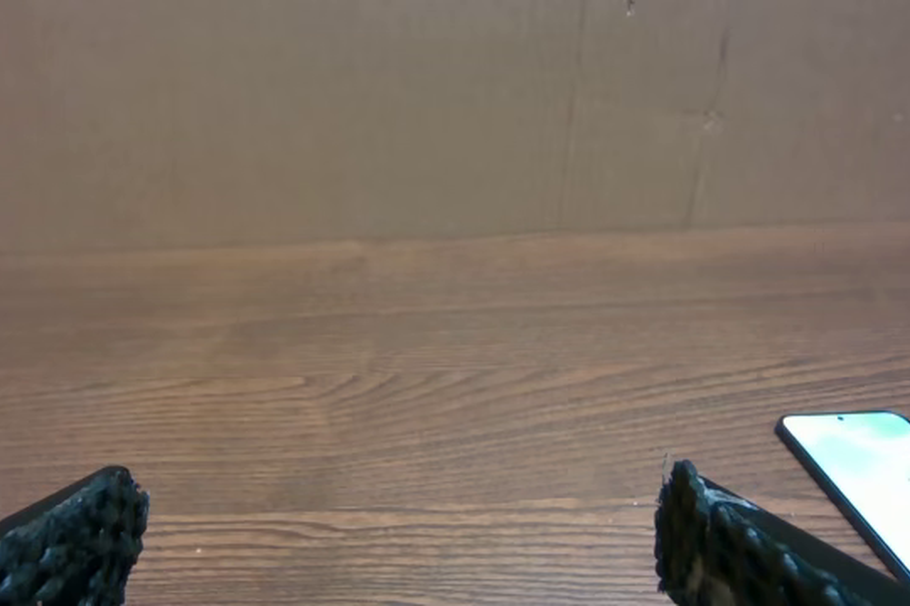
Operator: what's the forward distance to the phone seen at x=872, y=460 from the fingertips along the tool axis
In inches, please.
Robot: 6.6 inches
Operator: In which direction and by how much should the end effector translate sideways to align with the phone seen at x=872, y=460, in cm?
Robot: right: 26.4 centimeters
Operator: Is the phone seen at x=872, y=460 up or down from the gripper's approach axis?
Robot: down
